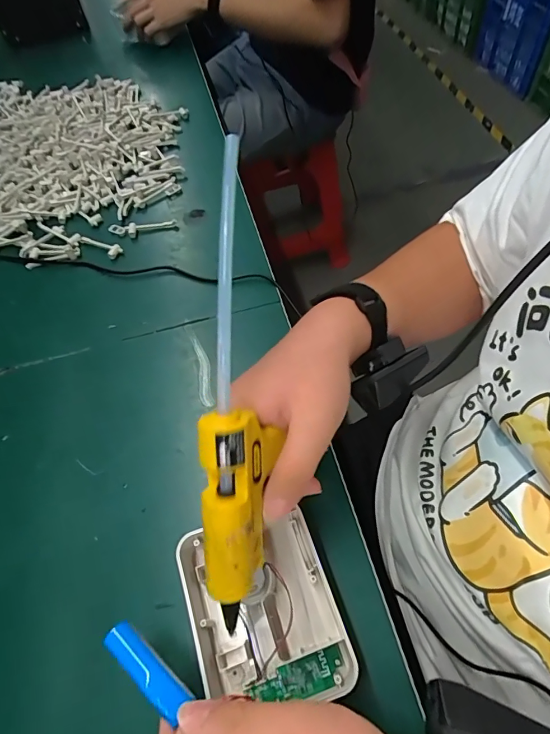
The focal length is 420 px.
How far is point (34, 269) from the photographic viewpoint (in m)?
0.552

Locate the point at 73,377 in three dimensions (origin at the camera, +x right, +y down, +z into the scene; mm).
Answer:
(-219, 12, 460)

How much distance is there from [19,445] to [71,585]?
5.80 inches

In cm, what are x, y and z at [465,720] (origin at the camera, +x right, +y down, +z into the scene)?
(10.6, 19.6, 23.6)

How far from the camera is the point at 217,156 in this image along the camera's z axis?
66.4cm

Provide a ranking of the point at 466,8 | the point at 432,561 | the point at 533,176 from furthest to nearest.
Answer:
the point at 466,8 → the point at 432,561 → the point at 533,176

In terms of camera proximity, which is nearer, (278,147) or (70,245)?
(70,245)

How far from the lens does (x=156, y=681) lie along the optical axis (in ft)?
0.822

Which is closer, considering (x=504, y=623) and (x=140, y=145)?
(x=504, y=623)

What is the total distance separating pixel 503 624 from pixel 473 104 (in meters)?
2.340

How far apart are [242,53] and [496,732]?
125.9 centimetres

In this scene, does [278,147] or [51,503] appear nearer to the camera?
[51,503]

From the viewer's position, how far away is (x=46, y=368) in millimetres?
469

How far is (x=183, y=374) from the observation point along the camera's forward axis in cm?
44.9

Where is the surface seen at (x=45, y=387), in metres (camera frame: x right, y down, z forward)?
(-0.245, 0.022, 0.453)

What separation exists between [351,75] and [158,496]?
1.020 m

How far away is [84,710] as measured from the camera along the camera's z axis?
0.314m

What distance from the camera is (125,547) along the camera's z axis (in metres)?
0.368

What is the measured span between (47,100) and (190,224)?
0.446 meters

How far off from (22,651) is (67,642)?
0.108ft

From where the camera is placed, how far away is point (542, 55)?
178.2 cm

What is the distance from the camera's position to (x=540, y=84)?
5.981 ft

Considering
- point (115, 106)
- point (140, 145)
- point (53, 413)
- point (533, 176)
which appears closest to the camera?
point (533, 176)
